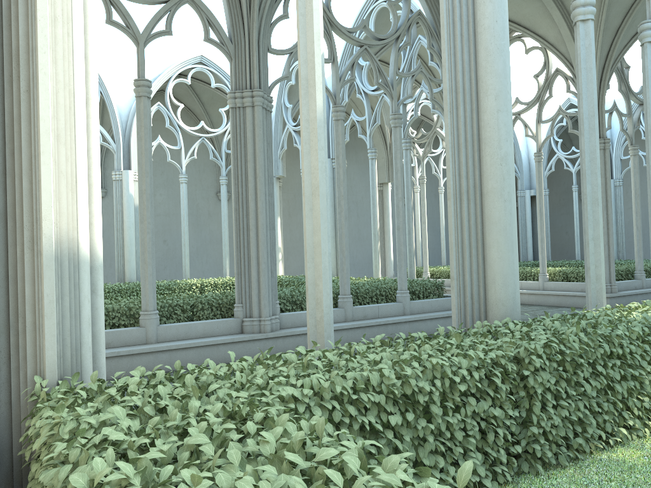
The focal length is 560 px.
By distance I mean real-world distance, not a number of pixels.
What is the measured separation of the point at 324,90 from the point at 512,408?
2498 millimetres

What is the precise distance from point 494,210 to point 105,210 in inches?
692

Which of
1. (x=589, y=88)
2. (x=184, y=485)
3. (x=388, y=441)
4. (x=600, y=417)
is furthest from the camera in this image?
(x=589, y=88)

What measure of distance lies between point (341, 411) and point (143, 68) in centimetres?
675

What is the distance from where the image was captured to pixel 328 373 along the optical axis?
2859 mm

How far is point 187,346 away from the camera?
25.4 feet

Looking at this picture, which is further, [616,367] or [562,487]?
[616,367]

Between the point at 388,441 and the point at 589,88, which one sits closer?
the point at 388,441

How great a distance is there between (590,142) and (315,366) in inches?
161

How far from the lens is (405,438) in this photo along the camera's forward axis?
2.93 meters

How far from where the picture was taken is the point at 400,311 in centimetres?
1021

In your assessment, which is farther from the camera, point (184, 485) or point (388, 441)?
point (388, 441)

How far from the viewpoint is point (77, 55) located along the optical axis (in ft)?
10.1

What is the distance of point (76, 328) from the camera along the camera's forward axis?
3014mm

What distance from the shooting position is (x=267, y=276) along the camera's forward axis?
8675 millimetres

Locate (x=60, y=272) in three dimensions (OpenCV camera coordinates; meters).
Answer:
(-1.35, 0.15, 2.86)

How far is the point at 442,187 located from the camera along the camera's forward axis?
882 inches

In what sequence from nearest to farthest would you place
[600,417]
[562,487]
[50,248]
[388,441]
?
[50,248]
[388,441]
[562,487]
[600,417]

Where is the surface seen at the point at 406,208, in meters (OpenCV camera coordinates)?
(1.82, -0.81, 12.65)

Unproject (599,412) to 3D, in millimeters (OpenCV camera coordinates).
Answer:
(2027, 1247, 4165)

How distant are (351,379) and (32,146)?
1975 mm

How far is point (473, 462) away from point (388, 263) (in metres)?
17.4

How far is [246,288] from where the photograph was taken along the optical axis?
28.2ft
